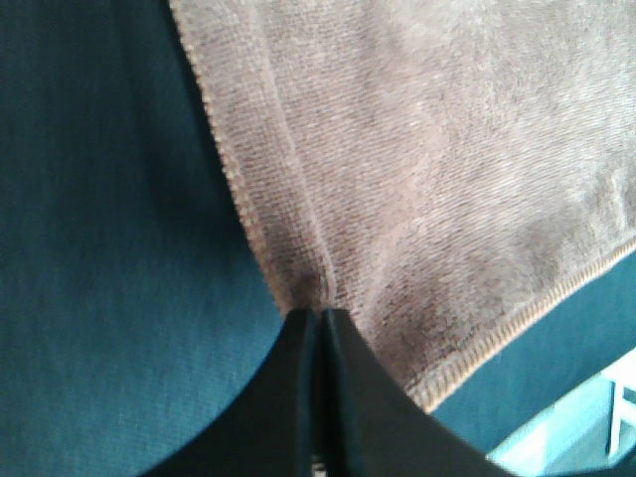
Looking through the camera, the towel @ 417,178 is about 17.8cm away.
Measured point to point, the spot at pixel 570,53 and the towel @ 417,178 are 10.5cm apart.
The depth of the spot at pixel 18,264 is 11.6cm.
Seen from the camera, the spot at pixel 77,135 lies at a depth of 11.7cm.
